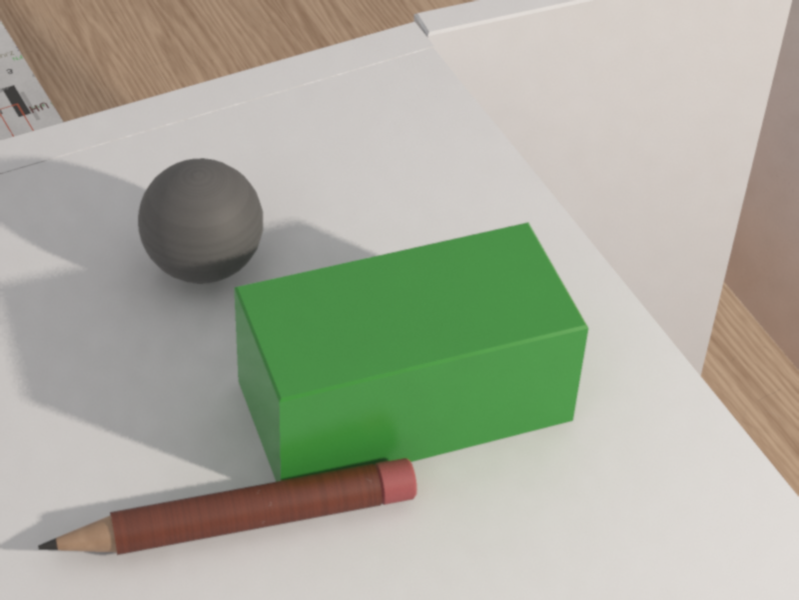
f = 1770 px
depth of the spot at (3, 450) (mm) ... 523
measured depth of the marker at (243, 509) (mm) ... 497
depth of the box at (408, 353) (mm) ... 497
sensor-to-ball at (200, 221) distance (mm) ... 544
